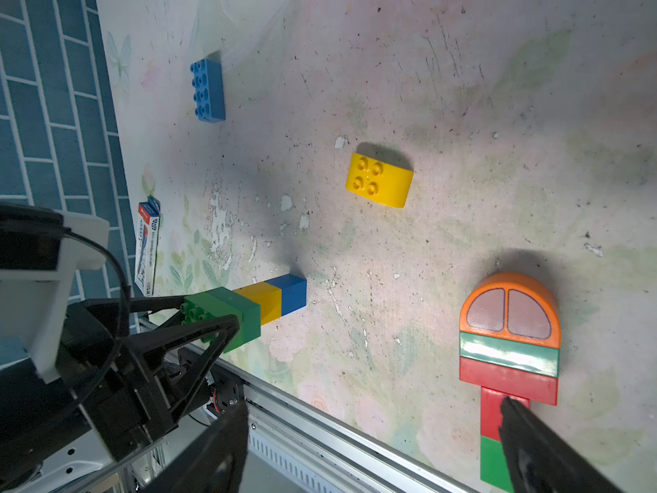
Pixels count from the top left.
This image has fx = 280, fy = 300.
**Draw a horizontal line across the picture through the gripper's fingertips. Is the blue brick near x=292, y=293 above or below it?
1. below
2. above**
2. above

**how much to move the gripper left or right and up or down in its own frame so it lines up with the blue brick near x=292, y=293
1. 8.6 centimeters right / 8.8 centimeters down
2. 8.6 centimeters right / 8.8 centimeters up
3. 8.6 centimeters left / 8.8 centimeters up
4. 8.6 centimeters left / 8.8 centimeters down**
4. 8.6 centimeters left / 8.8 centimeters down

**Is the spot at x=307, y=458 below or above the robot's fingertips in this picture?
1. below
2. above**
1. below

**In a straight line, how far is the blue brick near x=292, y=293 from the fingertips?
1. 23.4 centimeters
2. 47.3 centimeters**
1. 23.4 centimeters

